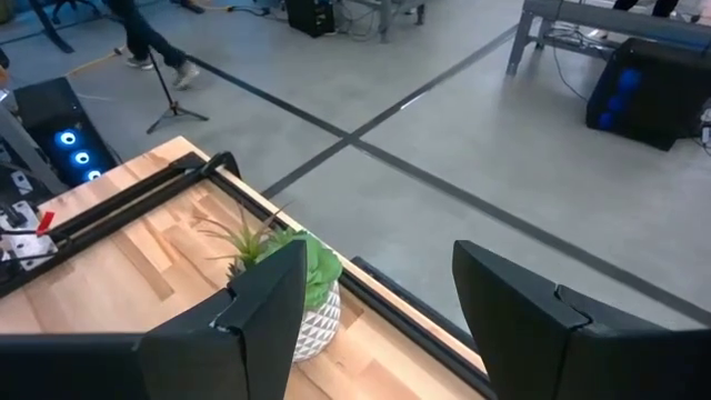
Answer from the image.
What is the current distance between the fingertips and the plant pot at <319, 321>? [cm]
36.3
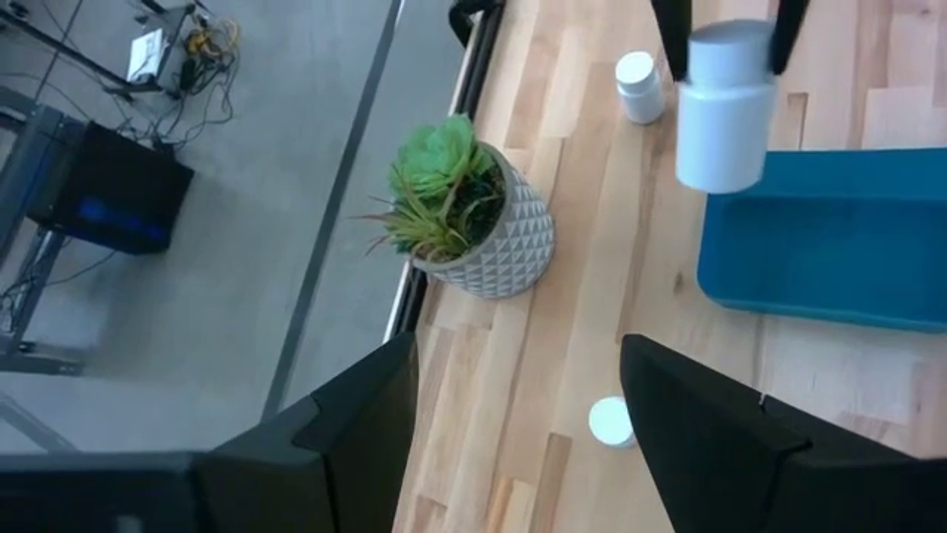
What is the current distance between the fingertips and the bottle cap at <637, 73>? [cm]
42.9
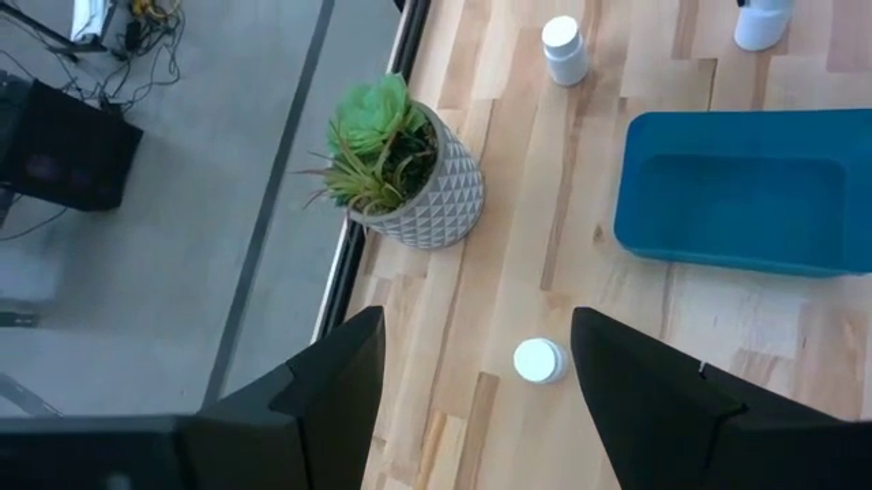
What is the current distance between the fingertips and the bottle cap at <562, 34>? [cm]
42.8
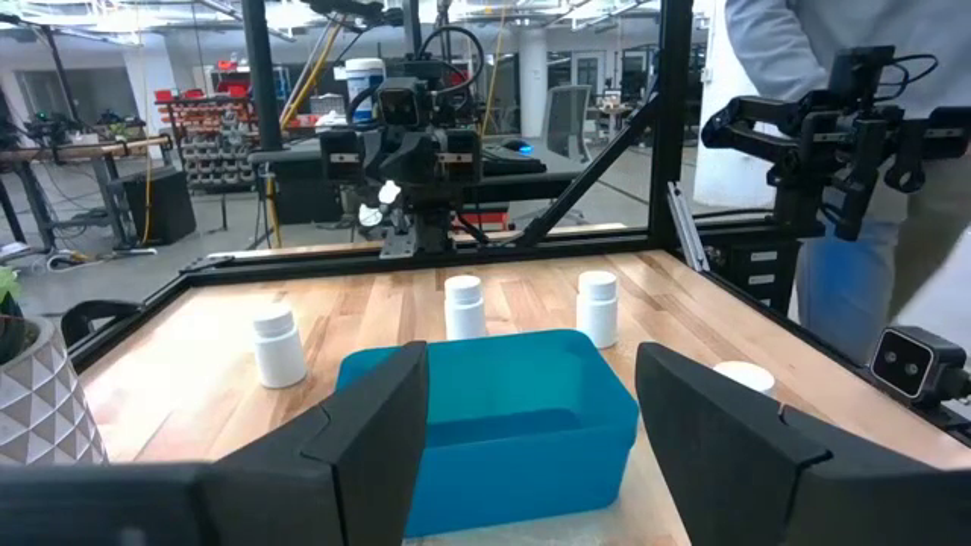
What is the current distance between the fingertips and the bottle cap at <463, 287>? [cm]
44.1
